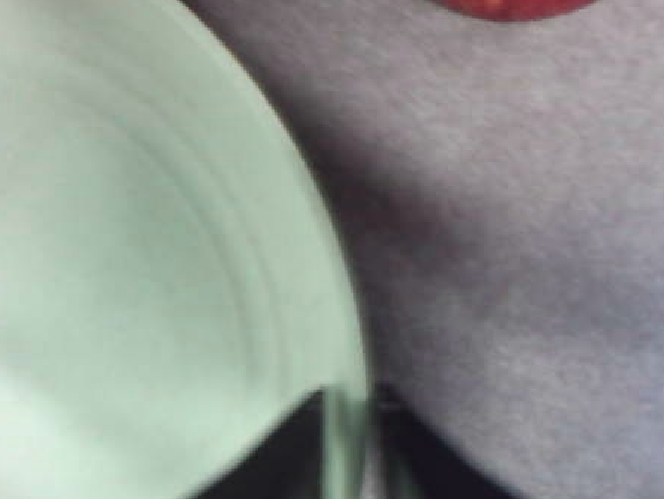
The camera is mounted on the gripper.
In this image, the depth of point (194, 43) is roughly 0.15 m.
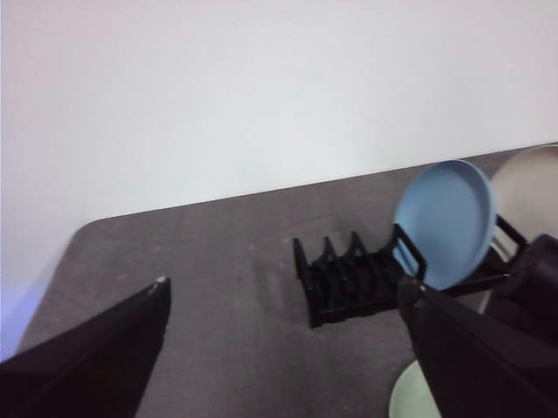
In this image, the depth of the light blue plate at pixel (446, 223) is roughly 0.60 m.
